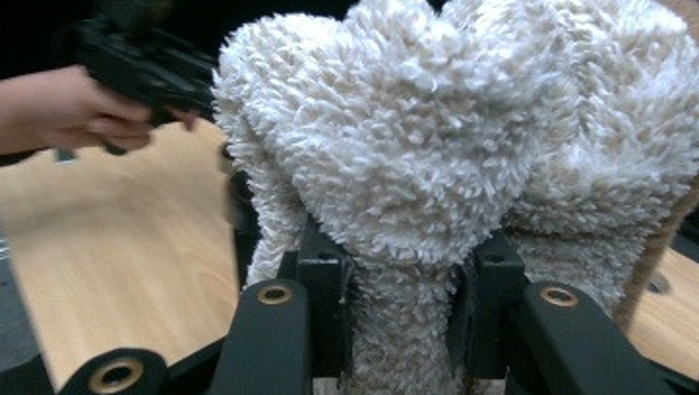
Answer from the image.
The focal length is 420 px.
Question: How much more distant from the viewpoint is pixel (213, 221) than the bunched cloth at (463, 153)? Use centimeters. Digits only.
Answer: 36

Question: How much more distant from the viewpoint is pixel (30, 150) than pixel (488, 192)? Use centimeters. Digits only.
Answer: 27

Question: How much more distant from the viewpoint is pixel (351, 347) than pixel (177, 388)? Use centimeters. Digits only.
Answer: 3

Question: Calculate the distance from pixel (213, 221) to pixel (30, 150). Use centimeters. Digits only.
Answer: 17

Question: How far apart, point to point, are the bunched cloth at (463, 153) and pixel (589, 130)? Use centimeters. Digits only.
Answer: 4

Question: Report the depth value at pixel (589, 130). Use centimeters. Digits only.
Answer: 10

